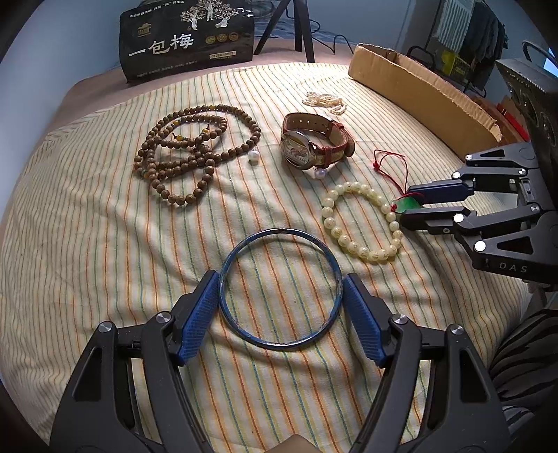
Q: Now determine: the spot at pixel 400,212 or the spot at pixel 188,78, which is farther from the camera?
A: The spot at pixel 188,78.
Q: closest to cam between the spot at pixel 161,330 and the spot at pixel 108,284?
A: The spot at pixel 161,330.
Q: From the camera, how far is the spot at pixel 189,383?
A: About 8.2 centimeters.
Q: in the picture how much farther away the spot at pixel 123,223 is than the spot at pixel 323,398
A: About 3.8 centimeters.
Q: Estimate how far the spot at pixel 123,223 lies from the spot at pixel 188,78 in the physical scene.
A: About 25.6 centimeters.
